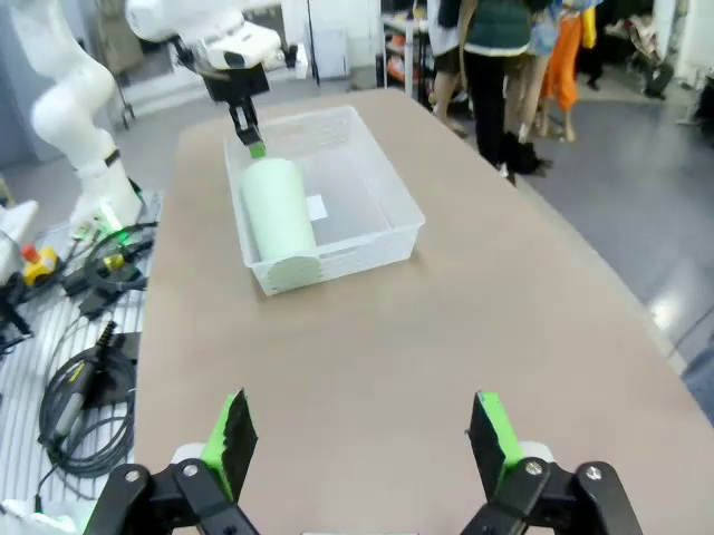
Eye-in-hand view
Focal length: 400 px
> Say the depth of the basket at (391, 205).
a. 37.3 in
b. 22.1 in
b. 22.1 in
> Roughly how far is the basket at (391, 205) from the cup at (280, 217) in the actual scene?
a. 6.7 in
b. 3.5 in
a. 6.7 in
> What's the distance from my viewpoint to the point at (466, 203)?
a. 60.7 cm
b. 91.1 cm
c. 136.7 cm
a. 60.7 cm
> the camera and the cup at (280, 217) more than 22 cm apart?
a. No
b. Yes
b. Yes
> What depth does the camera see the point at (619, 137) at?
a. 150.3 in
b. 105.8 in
b. 105.8 in
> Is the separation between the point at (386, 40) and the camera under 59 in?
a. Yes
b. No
b. No
